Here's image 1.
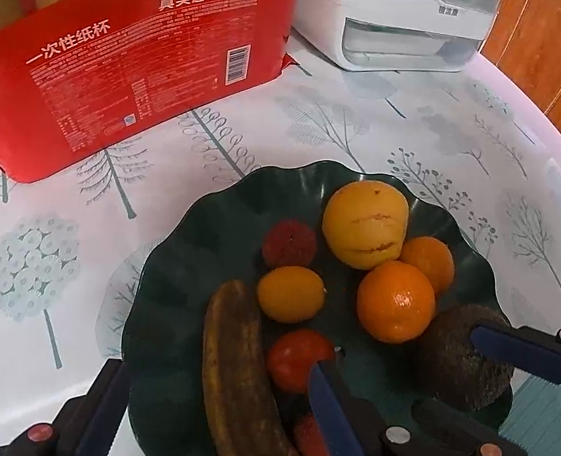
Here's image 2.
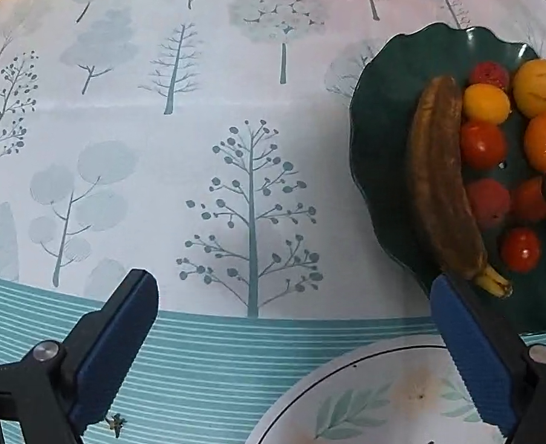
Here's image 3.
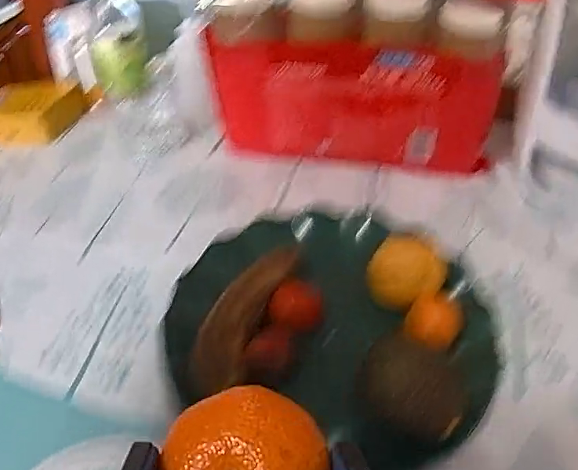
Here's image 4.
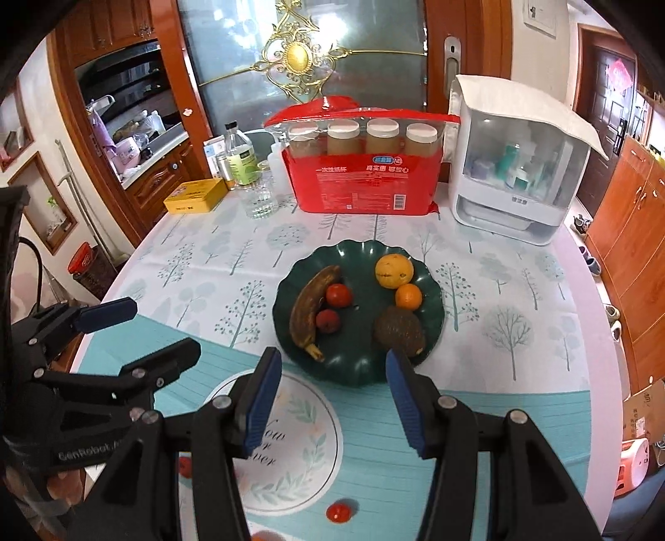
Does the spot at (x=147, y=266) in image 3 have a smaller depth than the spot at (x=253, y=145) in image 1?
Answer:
No
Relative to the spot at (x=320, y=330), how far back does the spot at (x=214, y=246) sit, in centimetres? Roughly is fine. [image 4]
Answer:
16
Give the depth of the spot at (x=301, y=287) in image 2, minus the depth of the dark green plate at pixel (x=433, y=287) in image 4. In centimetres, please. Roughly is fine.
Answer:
-14
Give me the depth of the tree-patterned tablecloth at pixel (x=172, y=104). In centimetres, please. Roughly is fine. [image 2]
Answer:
25
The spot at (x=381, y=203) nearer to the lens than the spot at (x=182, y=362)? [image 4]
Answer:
No
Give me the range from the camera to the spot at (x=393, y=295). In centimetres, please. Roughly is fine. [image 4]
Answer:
37
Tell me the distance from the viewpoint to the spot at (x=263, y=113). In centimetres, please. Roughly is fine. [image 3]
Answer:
47
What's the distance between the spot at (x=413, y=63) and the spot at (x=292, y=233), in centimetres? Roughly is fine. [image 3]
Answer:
19
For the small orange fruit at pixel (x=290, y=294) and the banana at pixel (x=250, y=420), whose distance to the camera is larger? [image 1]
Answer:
small orange fruit
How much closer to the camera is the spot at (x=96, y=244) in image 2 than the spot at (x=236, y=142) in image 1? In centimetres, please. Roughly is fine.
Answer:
5
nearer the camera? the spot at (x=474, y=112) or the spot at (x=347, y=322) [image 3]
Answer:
spot at (x=347, y=322)
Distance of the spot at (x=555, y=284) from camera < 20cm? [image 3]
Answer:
No
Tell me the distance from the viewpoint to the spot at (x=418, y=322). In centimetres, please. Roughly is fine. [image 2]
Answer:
20
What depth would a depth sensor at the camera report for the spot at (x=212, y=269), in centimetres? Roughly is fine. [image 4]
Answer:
45
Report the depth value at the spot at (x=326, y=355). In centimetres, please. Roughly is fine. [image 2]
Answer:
20
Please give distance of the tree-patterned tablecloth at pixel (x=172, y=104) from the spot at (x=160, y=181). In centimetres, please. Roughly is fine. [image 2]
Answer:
6
